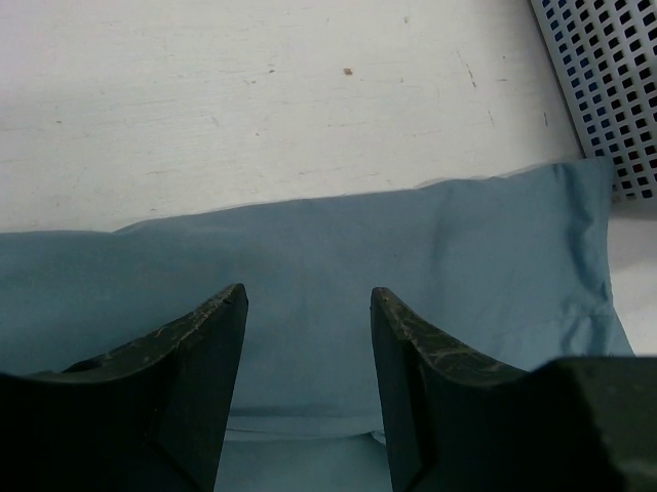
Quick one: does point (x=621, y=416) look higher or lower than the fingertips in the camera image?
lower

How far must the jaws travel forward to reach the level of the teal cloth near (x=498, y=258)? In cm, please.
10.5 centimeters

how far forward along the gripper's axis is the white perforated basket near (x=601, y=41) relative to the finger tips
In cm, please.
23.5 centimeters

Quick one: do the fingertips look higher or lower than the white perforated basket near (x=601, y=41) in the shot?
lower

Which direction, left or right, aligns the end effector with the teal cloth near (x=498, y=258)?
right

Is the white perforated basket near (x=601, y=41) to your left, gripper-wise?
no

